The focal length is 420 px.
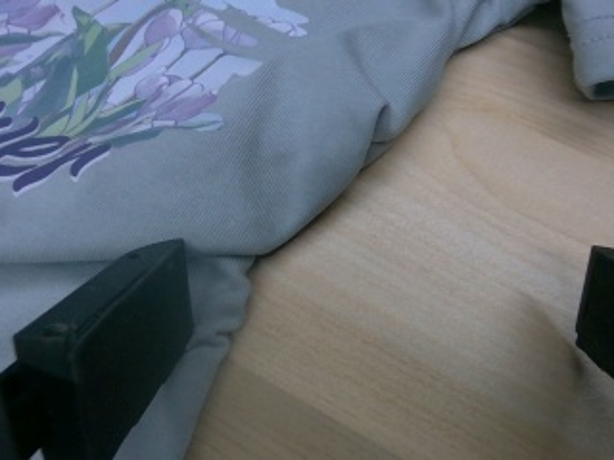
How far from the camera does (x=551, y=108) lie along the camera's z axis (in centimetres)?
12.4

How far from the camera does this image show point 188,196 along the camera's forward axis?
9.4 centimetres

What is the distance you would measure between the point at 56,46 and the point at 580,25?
0.518 ft

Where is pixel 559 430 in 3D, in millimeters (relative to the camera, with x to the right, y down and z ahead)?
(57, 45, 88)

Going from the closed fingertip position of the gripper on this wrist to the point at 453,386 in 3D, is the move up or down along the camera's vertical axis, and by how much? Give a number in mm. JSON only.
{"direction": "down", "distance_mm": 30}

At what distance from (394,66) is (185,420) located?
9.4 centimetres

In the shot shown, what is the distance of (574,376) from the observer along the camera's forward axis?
0.092 m

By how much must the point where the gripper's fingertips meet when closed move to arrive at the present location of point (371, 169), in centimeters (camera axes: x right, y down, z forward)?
(-0.1, -2.4, 0.7)

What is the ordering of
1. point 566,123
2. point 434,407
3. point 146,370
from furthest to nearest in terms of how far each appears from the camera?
point 566,123
point 434,407
point 146,370

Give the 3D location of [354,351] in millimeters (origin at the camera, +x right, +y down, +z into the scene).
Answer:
(11, 29, 99)

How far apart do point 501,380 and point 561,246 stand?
40 millimetres

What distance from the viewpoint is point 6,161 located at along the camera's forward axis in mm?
104

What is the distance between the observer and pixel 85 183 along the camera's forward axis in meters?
0.099

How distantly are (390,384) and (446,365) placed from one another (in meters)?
0.014

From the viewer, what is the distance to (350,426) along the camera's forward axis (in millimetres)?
92

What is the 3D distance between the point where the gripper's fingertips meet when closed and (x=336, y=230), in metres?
0.013

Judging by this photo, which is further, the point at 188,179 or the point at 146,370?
the point at 188,179

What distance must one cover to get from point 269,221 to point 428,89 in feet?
0.183

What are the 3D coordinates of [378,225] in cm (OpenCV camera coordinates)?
(2.0, -0.1, 11.1)

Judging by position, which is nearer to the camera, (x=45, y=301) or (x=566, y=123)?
(x=45, y=301)

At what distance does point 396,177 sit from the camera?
4.61 inches

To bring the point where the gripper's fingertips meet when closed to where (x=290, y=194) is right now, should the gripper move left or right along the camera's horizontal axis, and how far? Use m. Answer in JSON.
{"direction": "left", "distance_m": 0.023}

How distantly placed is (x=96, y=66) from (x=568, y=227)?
0.136 meters

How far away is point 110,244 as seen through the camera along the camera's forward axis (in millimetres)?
93

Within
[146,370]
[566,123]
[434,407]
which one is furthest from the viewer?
[566,123]

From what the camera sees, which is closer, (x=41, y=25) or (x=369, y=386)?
(x=369, y=386)

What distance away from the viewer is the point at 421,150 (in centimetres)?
12.0
